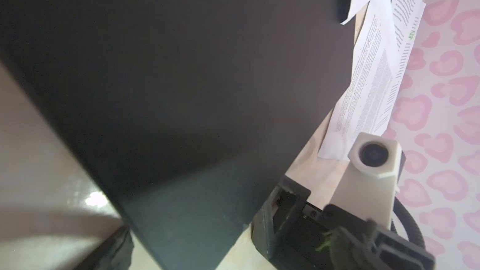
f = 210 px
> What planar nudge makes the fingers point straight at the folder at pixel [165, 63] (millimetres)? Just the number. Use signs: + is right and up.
[-23, 71]
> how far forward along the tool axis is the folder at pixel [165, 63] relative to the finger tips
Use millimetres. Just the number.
17
